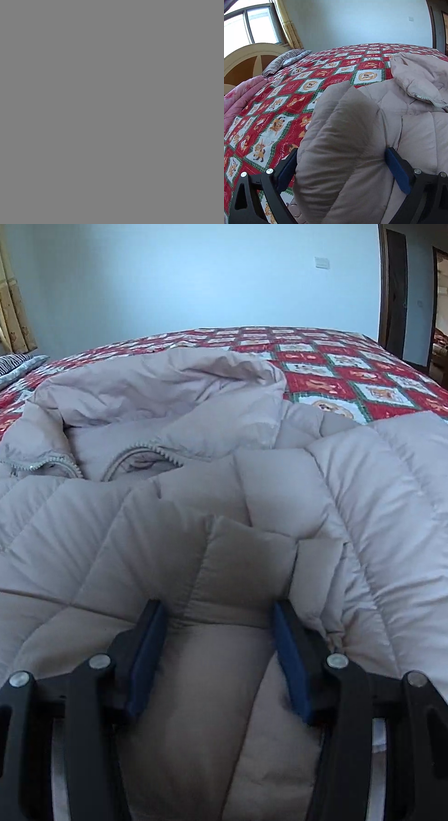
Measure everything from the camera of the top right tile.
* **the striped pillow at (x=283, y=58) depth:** 96.3 cm
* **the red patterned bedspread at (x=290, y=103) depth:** 29.0 cm
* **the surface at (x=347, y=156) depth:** 7.8 cm
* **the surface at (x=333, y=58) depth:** 55.8 cm
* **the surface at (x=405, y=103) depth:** 13.1 cm
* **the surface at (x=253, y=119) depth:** 28.4 cm
